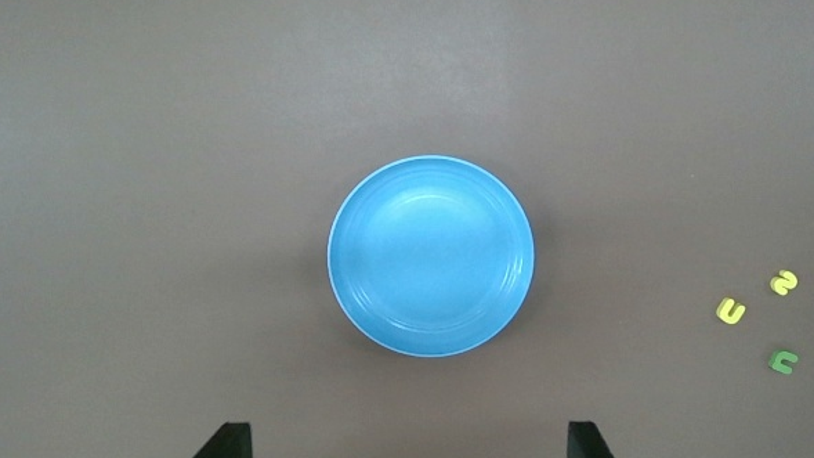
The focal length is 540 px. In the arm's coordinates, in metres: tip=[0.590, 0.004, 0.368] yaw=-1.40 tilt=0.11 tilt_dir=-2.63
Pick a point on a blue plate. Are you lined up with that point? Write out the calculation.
Blue plate: pixel (430, 246)
Spot straight below the gripper: (421, 225)
Error right in the picture: about 0.008 m
Error up in the picture: about -0.023 m
Picture right, in the arm's axes = (cos(yaw), sin(yaw)) = (cos(-1.40), sin(-1.40)) = (0.170, -0.985)
Picture up, in the arm's axes = (-sin(yaw), cos(yaw)) = (0.985, 0.170)
Move = error right * picture right + error up * picture up = 0.008 * (0.170, -0.985) + (-0.023) * (0.985, 0.170) = (-0.021, -0.012) m
Goal = tip + move = (0.590, 0.004) + (-0.021, -0.012) = (0.569, -0.008) m
Length of the move = sqrt((-0.021)^2 + (-0.012)^2) = 0.024 m
Lined up (within 0.02 m)? 0.024 >= 0.02, so no
